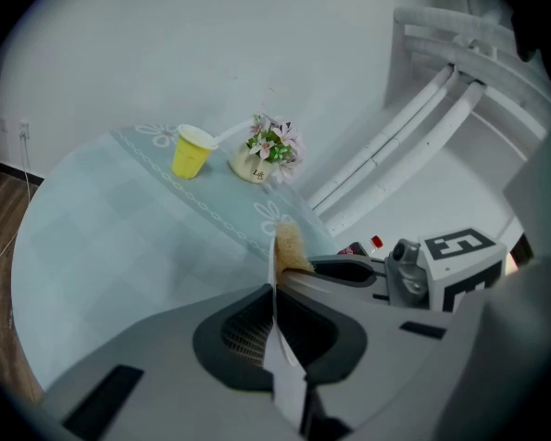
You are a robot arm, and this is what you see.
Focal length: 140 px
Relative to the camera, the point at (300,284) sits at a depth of 11.7 cm.
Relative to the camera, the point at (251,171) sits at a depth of 35.9 cm.
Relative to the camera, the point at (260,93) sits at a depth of 48.5 cm.
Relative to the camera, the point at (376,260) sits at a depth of 14.1 cm.
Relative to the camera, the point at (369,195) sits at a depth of 53.6 cm.
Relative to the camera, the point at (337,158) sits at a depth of 89.1 cm.
